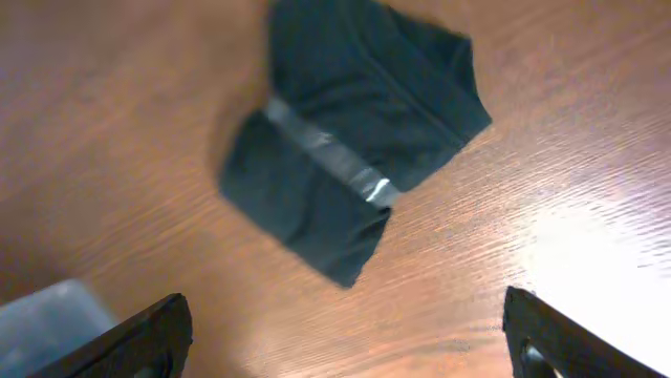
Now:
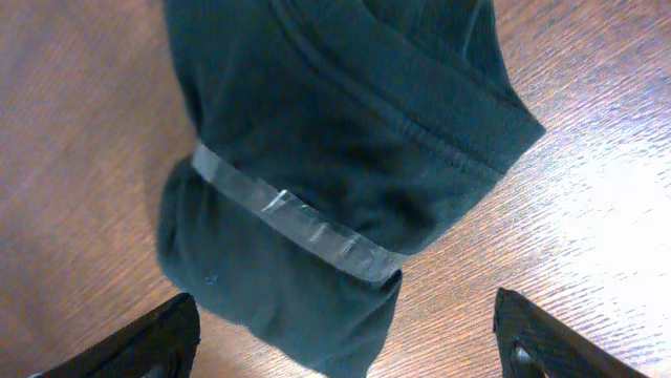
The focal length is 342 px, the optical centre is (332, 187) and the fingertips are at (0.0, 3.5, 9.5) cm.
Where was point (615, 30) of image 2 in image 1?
[543, 75]
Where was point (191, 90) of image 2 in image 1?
[274, 65]
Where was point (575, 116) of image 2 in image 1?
[515, 123]
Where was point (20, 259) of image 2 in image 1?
[96, 175]
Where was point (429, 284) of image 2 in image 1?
[408, 230]
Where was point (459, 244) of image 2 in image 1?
[432, 203]
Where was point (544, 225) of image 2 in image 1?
[490, 195]
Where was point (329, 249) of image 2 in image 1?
[349, 175]
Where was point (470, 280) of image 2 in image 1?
[436, 231]
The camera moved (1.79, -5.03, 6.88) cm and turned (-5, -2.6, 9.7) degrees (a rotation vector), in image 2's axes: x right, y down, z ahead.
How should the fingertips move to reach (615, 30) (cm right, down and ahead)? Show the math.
Same point in image 1: (543, 75)
Lens distortion: small
Corrected for the turn = (543, 75) rotated by (5, 2.6, -9.7) degrees = (547, -1)
Disparity in x = 547 − 615 = -68 px
Pixels from centre = 547 − 332 = 215 px
Depth = (focal length × move right − pixels from centre × move ahead) ÷ disparity = (342 × 1.79 − 215 × 6.88) ÷ (-68) = (612.18 − 1479.2) ÷ (-68) = -867.02 ÷ (-68) = 12.8 cm
Right of the camera ≈ 10.8 cm
Down from the camera ≈ -5.9 cm
Offset = (right, down, depth) − fingertips = (10.8, -5.9, 12.8) − (0.0, 3.5, 9.5) = (10.8, -9.4, 3.3) cm
Between the fingers? no
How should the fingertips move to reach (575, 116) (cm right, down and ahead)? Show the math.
Same point in image 1: (515, 123)
Lens distortion: small
Corrected for the turn = (515, 123) rotated by (5, 2.6, -9.7) degrees = (523, 56)
Disparity in y = 56 − 116 = -60 px
Pixels from centre = 56 − 187 = -131 px
Depth = (focal length × move down − pixels from centre × move ahead) ÷ disparity = (342 × (-5.03) − (-131) × 6.88) ÷ (-60) = (-1720.26 − (-901.28)) ÷ (-60) = -818.98 ÷ (-60) = 13.6 cm
Right of the camera ≈ 9.8 cm
Down from the camera ≈ -2.9 cm
Offset = (right, down, depth) − fingertips = (9.8, -2.9, 13.6) − (0.0, 3.5, 9.5) = (9.8, -6.4, 4.1) cm
Between the fingers? no
